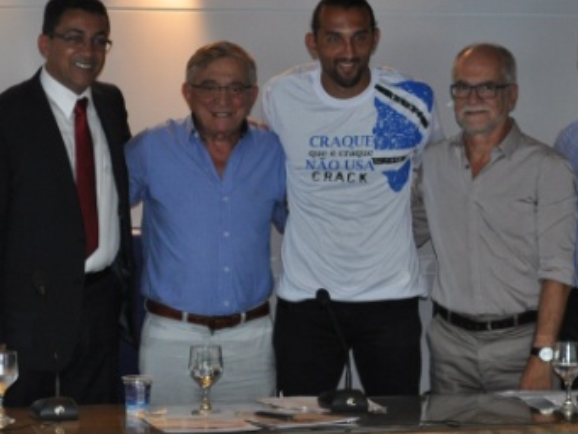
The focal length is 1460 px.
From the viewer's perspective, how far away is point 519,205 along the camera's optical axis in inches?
179

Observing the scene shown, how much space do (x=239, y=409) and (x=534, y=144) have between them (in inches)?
57.1

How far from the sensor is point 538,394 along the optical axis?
12.9ft

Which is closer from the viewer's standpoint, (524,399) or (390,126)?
(524,399)

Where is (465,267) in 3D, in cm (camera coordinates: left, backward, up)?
(-55, -458, -16)

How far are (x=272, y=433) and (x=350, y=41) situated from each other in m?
1.76

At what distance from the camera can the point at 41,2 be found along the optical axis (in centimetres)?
565

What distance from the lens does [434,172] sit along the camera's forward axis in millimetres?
4700

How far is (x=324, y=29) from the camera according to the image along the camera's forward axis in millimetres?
4758

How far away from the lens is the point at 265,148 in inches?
189

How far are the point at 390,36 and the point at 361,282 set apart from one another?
1538mm

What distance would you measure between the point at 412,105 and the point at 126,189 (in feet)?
3.26

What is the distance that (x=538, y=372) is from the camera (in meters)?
4.38

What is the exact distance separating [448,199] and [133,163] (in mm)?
1037

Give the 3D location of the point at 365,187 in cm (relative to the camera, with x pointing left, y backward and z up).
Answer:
(-25, -471, 10)

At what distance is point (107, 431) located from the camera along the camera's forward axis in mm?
3344

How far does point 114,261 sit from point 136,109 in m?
1.31

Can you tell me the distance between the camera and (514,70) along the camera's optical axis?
15.2 ft

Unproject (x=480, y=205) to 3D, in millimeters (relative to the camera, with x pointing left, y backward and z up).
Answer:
(-596, -4569, 34)

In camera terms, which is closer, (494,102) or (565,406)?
(565,406)

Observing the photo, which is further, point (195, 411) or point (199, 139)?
point (199, 139)
